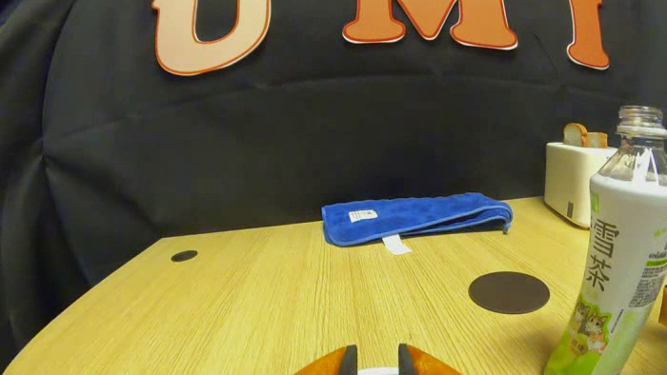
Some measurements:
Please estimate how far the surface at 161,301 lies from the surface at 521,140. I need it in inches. 30.1 in.
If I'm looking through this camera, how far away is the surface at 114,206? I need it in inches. 23.7 in.
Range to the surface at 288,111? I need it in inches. 23.4 in.
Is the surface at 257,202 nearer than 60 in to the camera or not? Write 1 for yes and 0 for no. 1
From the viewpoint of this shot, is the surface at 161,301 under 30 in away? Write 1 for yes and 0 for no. 1
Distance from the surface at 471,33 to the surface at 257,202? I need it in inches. 23.7 in.
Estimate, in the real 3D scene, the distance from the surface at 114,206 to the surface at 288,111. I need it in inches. 19.1 in.
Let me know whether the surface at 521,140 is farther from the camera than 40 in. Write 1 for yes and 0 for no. 0
